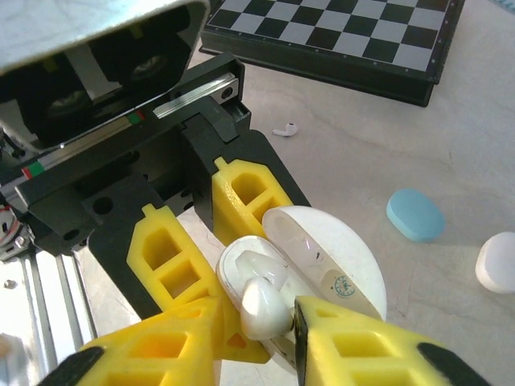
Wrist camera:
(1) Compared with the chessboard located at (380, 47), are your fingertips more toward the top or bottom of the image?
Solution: bottom
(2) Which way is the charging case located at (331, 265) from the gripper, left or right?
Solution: right
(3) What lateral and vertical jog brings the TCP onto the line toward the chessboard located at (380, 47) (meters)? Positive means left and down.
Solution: [-0.164, -0.063]
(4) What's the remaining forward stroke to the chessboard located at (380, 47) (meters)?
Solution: 0.392
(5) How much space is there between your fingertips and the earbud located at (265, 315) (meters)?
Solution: 0.008
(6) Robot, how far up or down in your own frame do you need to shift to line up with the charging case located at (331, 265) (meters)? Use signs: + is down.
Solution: -0.015
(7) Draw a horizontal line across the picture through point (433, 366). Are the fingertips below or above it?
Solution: above
